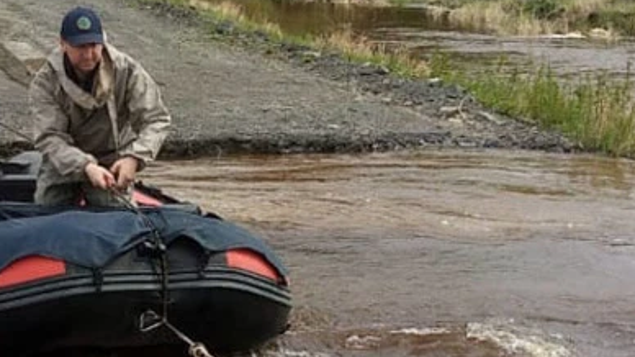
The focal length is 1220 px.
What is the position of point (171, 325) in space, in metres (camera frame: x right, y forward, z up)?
(-0.64, 5.36, -0.64)

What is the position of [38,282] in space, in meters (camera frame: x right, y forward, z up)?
(-1.19, 5.15, -0.44)

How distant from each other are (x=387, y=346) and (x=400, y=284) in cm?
110

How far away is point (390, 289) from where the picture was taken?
291 inches

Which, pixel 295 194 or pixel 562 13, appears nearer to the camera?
pixel 295 194

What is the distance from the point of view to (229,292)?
5.42 meters

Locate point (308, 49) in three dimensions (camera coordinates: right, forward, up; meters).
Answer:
(-0.13, 17.84, 1.88)

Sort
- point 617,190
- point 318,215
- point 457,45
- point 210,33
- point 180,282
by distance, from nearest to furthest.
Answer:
point 180,282 < point 318,215 < point 617,190 < point 210,33 < point 457,45

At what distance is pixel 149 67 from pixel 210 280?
32.3 feet

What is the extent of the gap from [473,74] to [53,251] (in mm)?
13723

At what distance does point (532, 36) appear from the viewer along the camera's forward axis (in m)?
26.8

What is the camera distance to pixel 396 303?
7105 mm

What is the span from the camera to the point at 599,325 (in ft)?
22.9

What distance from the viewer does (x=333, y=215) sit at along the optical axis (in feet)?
29.7

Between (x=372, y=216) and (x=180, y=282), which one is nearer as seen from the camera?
(x=180, y=282)

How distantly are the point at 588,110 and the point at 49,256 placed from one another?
9.05m

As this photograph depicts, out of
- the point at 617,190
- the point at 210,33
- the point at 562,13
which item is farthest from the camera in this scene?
the point at 562,13

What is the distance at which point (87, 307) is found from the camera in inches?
204

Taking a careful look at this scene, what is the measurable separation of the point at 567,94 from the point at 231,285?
1031 cm

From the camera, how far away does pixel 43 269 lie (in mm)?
5175

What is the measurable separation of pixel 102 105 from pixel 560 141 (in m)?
7.54

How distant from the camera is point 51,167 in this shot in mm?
6267

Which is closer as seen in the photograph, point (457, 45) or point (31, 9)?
point (31, 9)
